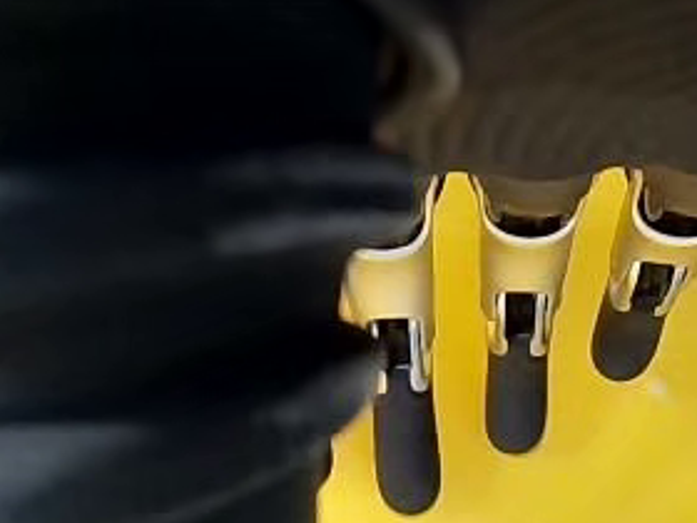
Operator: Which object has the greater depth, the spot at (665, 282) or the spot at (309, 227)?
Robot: spot at (665, 282)
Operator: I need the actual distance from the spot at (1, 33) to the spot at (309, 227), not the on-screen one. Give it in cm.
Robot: 2
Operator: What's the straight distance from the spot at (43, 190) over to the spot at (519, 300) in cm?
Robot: 12
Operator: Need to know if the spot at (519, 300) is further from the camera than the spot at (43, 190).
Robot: Yes
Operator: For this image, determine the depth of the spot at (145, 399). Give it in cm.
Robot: 5
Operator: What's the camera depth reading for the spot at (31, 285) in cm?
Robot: 5
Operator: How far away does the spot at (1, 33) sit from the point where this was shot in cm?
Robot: 4
